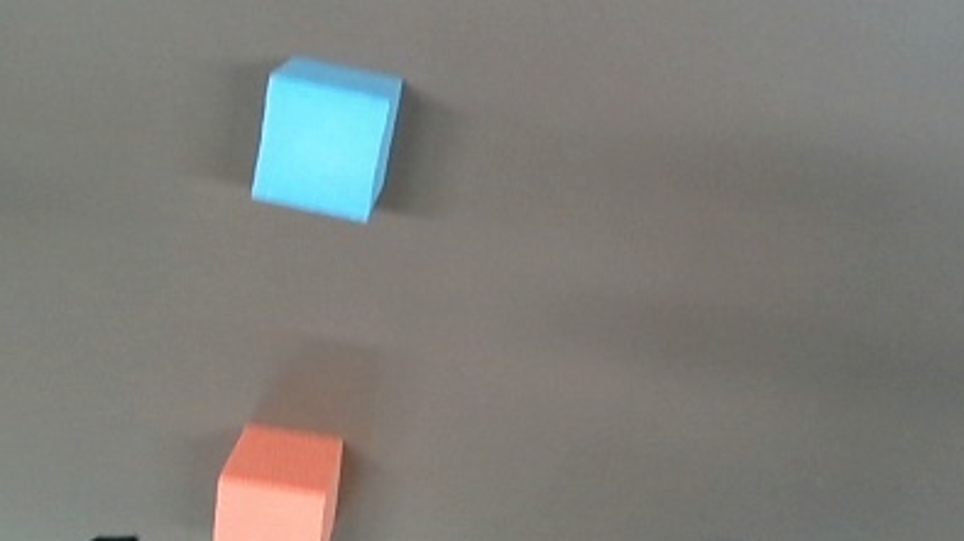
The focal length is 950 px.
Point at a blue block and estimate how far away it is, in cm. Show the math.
Pixel: (331, 116)
Endpoints: (262, 127), (387, 150)
Size in the image = √((387 - 262)² + (150 - 127)²) = 127 px
Physical size ≈ 6.1 cm
Distance from the camera = focal length · physical size / size in the image = 950 · 6.1 / 127 = 45.6 cm
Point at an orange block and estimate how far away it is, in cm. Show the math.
Pixel: (277, 485)
Endpoints: (218, 497), (335, 513)
Size in the image = √((335 - 218)² + (513 - 497)²) = 118 px
Physical size ≈ 6.4 cm
Distance from the camera = focal length · physical size / size in the image = 950 · 6.4 / 118 = 51.5 cm
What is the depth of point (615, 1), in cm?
49.1
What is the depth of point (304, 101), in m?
0.452
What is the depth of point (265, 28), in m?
0.498
